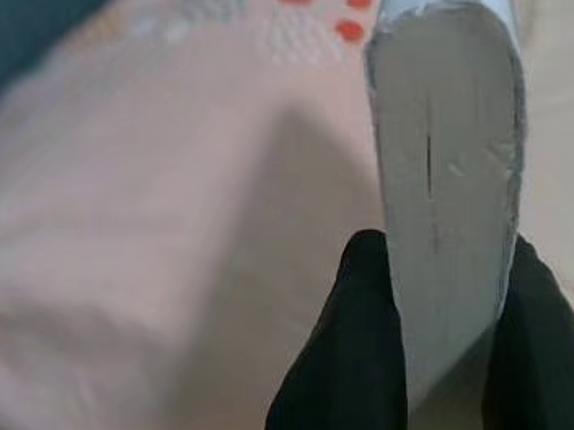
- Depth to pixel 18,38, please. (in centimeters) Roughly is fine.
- About 53 cm.
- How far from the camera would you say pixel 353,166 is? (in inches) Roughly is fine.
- Roughly 16 in from the viewpoint.
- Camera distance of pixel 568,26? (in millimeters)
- About 659 mm.
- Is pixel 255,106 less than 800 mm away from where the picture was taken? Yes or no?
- Yes
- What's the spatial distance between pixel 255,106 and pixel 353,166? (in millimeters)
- roughly 72 mm
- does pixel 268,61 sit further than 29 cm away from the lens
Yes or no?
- Yes
